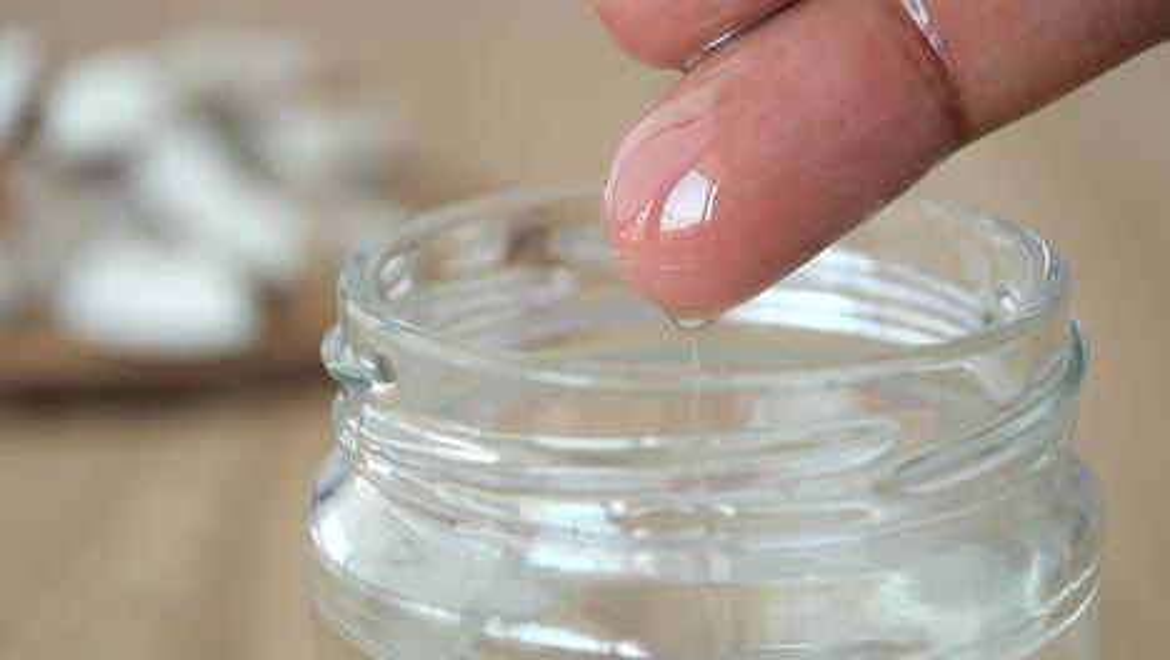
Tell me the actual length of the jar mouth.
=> 2.5 inches
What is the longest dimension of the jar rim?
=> 2.2 inches
